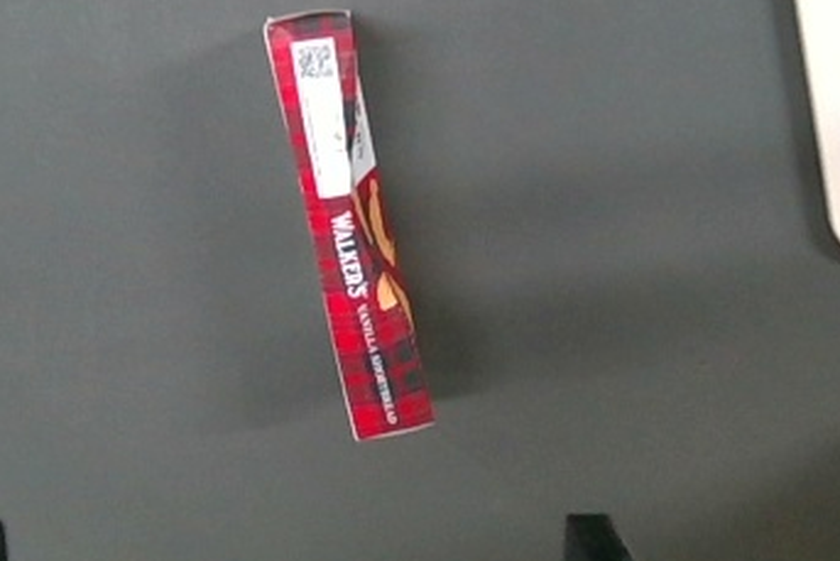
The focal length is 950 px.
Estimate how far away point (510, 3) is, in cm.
53.2
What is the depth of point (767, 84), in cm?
54.3
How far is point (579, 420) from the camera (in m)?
0.583
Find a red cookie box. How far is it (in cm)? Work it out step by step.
Location: (351, 226)
Endpoints: (305, 14), (393, 433)
Size in the image = sqrt((393 - 305)^2 + (433 - 14)^2) = 428 px
True size ≈ 21.2 cm
Distance = focal length * true size / size in the image = 950 * 21.2 / 428 = 47.1 cm
